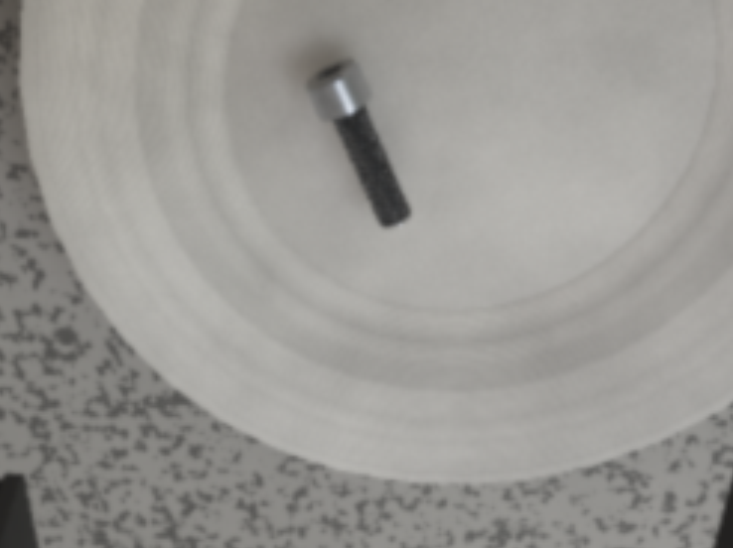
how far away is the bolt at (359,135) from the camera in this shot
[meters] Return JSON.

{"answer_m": 0.210}

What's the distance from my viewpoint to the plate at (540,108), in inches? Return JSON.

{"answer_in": 8.6}

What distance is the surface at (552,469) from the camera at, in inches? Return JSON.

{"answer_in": 9.5}

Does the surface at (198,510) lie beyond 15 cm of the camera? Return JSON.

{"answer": true}

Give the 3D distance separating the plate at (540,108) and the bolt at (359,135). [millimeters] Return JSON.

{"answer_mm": 40}

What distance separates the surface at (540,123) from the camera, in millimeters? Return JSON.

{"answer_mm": 220}

